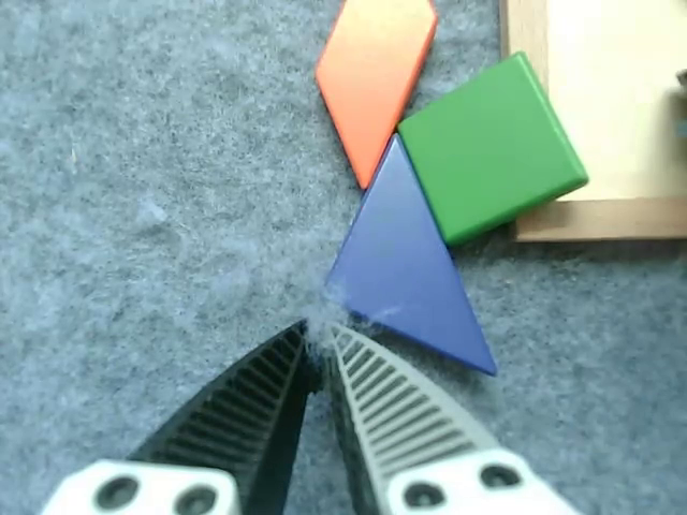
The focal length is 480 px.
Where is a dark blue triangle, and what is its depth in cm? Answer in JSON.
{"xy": [413, 268], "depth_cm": 12.0}
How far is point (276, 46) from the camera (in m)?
0.137
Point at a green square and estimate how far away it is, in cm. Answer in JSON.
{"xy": [492, 145], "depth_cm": 11.6}
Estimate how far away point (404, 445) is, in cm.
8.2
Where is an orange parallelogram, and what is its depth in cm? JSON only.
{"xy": [376, 75], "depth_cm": 12.6}
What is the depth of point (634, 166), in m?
0.125
